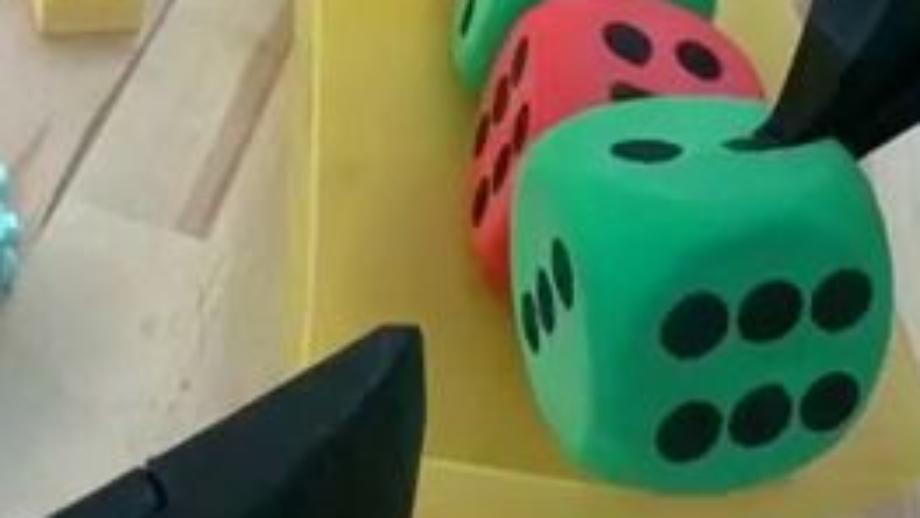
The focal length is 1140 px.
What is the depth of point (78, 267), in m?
0.33
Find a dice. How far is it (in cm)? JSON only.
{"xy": [704, 299], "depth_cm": 26.8}
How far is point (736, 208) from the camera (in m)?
0.27
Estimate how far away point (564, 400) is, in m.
0.28
